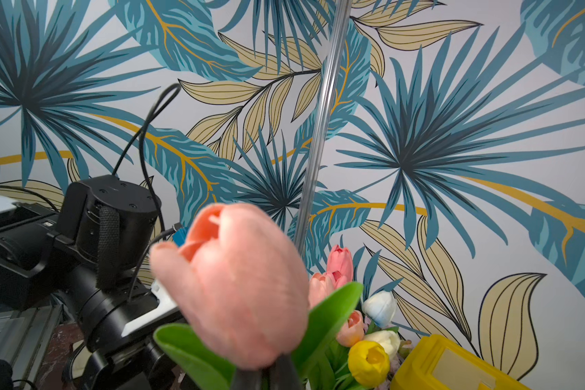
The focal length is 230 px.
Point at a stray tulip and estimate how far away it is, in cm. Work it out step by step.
Position in the image: (352, 332)
Endpoints: (343, 345), (362, 318)
Apparent size = √((362 - 343)² + (345 - 318)²) = 33 px
True size ≈ 3.3 cm
Depth = focal length × true size / apparent size = 230 × 3.3 / 33 = 23.0 cm
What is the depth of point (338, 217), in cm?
76.3
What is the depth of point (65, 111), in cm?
49.5
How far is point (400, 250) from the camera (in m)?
0.591
